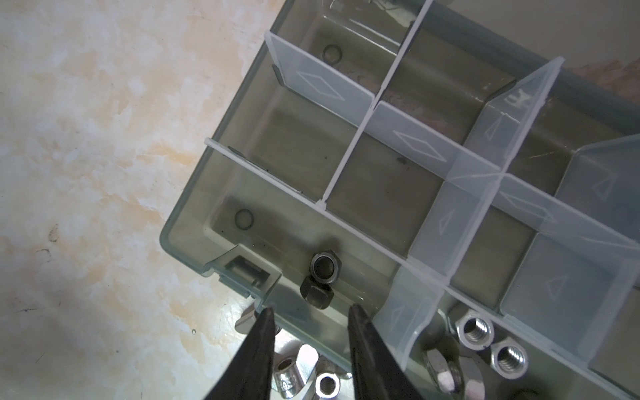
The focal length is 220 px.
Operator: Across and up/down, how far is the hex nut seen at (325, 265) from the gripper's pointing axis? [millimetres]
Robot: 8 millimetres right, then 29 millimetres down
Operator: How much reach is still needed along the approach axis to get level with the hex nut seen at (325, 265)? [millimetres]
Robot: 63 millimetres
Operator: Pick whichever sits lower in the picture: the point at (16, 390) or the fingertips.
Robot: the point at (16, 390)
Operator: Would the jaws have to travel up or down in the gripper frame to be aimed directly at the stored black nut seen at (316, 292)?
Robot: down
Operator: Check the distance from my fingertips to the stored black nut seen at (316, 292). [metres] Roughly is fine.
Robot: 0.06 metres
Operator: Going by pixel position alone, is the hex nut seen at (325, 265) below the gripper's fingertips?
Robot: no
